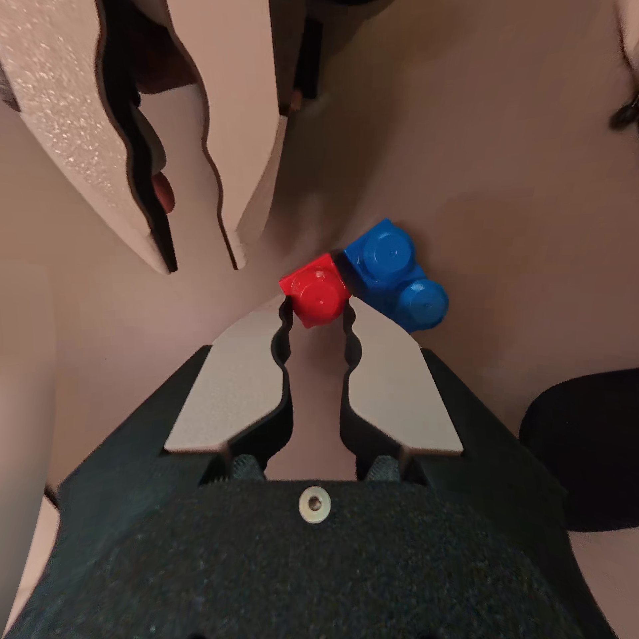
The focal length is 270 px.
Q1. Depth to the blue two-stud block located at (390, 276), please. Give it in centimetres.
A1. Roughly 13.6 cm from the viewpoint.

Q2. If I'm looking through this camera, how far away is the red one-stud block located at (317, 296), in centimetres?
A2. The depth is 12.5 cm.

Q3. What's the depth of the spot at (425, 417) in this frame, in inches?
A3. Maybe 2.8 in.

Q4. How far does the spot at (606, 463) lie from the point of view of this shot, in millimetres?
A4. Somewhere near 201 mm.

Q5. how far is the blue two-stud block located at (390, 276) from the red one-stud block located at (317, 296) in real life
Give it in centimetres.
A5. My estimate is 4.0 cm.

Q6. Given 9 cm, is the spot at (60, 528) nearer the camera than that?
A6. Yes

